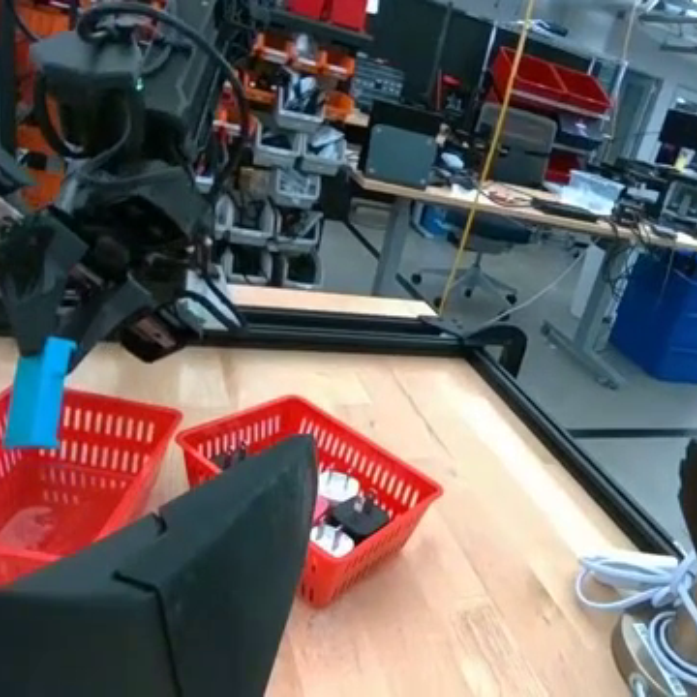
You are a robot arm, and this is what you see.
Prompt: When the gripper slides sideways to push the light blue block at (37,390), which side of the gripper trails, right or left, from the camera's view?
Response: Right

Prompt: If the light blue block at (37,390) were pushed straight away from the black plug-like block at (357,514), which way would it move from the camera's view, right or left?
Response: Left

Prompt: Which way, left or right, should a helper shove the black plug-like block at (357,514), as seen by the camera, so the gap between it and the gripper grows?
Response: Left

